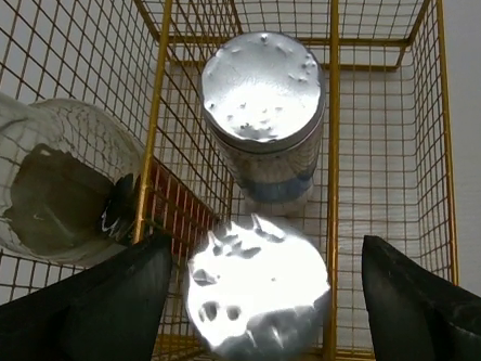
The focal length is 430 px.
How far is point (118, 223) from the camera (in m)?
0.167
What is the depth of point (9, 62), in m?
0.414
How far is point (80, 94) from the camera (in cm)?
40.0
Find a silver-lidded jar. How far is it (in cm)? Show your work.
Location: (262, 81)
Endpoints: (208, 123), (322, 123)
Size in pixels = 322 − 208 = 114 px
Real size ≈ 5.2 cm
Distance from the camera = focal length × real size ÷ size in pixels = 430 × 5.2 ÷ 114 = 19.6 cm
